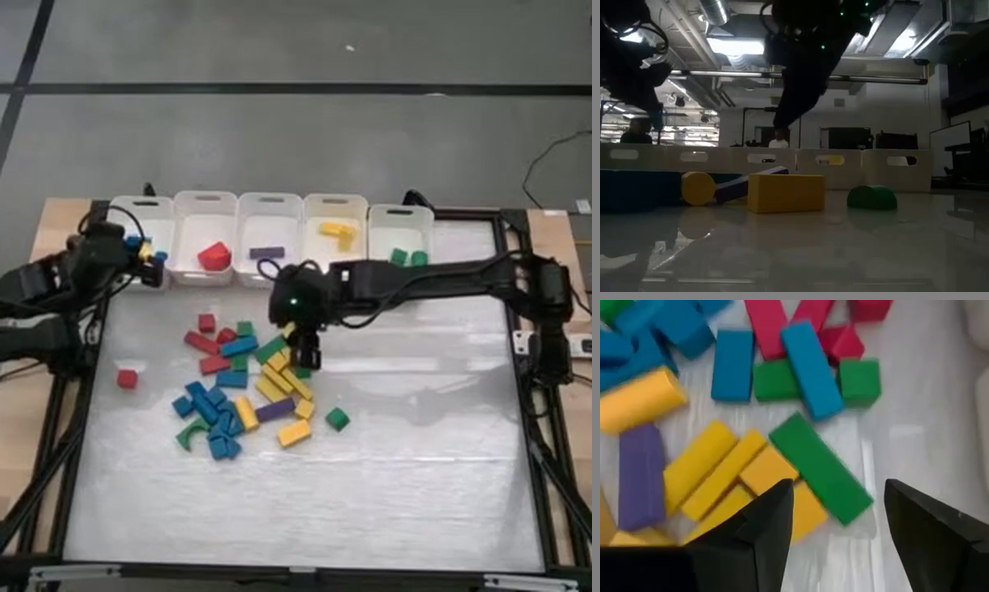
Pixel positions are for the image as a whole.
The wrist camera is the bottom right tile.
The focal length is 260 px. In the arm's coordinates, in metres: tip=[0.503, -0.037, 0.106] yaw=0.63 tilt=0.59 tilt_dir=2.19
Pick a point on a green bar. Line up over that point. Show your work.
Green bar: pixel (820, 475)
Where the gripper would land: (825, 497)
Error right in the picture ≈ -0.003 m
Error up in the picture ≈ 0.016 m
Picture right, in the arm's axes = (cos(yaw), sin(yaw)) = (cos(0.63), sin(0.63)) = (0.808, 0.589)
Picture up, in the arm's axes = (-sin(yaw), cos(yaw)) = (-0.589, 0.808)
Move = error right · picture right + error up · picture up = -0.003 · (0.808, 0.589) + 0.016 · (-0.589, 0.808) = (-0.012, 0.011) m
Goal = tip + move = (0.503, -0.037) + (-0.012, 0.011) = (0.491, -0.026) m
Distance to move = √((-0.012)² + 0.011²) = 0.016 m
Lined up to begin with (within 0.02 m)? 0.016 < 0.02, so yes
